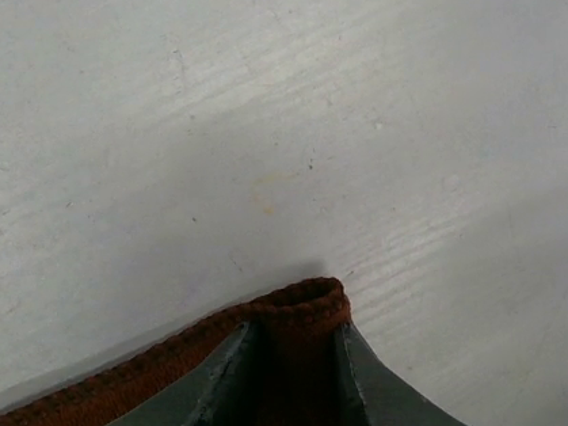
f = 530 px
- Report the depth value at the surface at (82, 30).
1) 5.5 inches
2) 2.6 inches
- 1
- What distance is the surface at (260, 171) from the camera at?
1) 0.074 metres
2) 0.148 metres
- 2
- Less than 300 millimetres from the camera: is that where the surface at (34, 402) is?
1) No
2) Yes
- 2
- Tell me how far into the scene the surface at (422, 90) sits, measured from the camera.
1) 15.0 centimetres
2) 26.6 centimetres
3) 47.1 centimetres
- 1
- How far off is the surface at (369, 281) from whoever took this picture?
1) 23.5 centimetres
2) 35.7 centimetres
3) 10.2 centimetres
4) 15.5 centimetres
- 4
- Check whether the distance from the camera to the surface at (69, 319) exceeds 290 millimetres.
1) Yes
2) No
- 2
